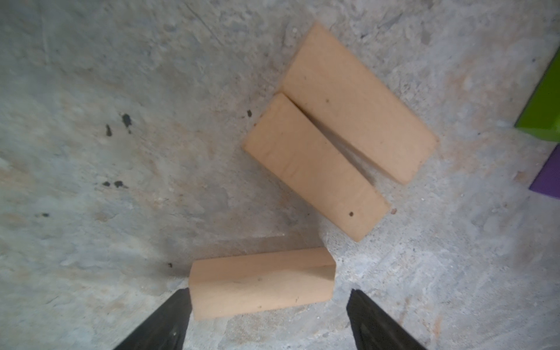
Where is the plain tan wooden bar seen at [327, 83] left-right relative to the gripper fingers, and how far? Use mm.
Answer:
23 millimetres to the right.
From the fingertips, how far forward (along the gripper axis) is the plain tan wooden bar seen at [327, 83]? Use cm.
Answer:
2.1 centimetres.
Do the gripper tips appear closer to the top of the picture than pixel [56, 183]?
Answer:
No.
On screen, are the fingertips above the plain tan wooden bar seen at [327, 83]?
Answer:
No.
